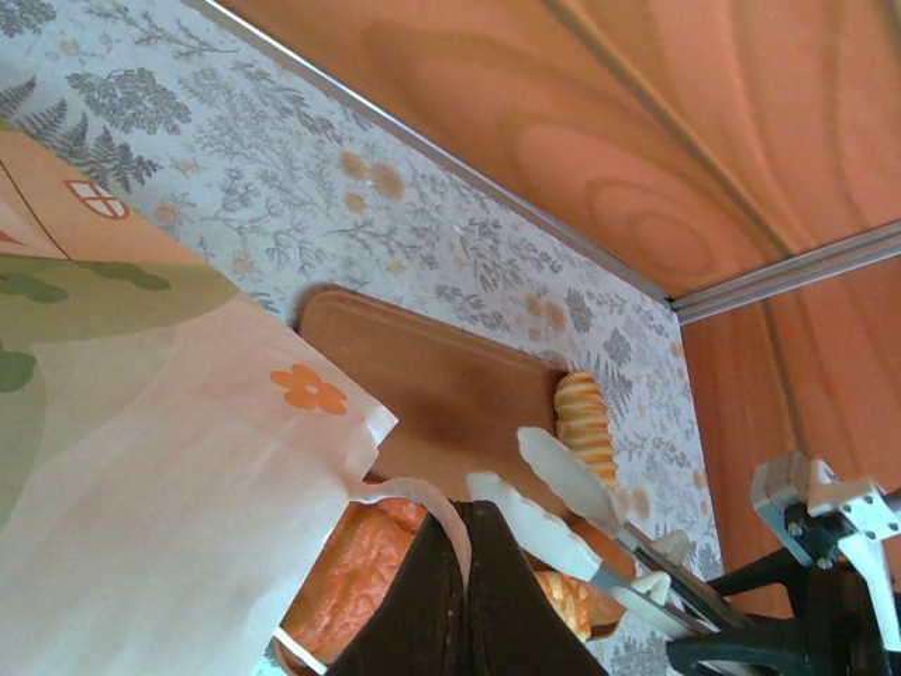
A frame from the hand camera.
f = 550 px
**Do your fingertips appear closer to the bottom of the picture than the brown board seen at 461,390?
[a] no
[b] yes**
b

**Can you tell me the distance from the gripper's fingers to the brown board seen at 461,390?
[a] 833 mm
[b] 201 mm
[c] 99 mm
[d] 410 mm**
d

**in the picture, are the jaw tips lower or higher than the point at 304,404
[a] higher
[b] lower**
b

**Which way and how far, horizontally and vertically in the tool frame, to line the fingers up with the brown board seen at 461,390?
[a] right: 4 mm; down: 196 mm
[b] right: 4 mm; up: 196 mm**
a

